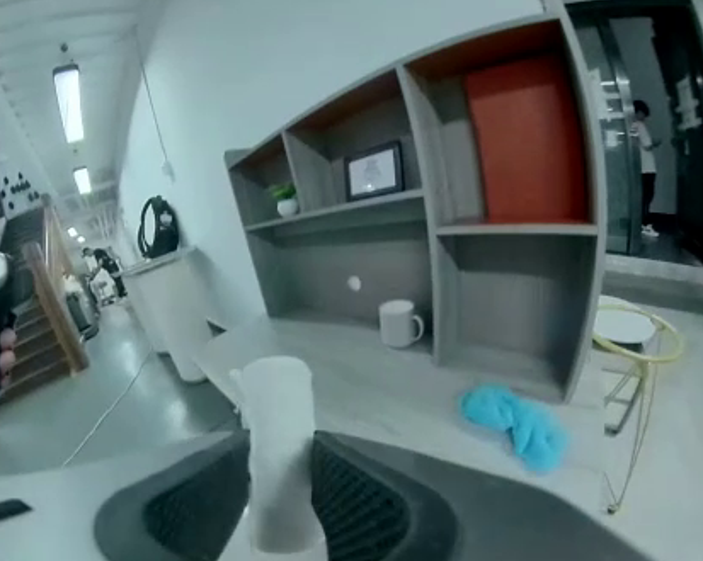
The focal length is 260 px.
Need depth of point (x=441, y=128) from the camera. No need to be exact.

around 19 inches

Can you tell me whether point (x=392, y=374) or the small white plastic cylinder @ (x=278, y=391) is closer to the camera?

the small white plastic cylinder @ (x=278, y=391)

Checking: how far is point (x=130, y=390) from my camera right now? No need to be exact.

around 47 inches

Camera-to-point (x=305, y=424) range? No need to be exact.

around 4 inches

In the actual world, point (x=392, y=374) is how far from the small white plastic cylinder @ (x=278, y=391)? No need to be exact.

around 18 inches

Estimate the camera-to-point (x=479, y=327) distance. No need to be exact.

around 23 inches

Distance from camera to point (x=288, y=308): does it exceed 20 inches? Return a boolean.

true

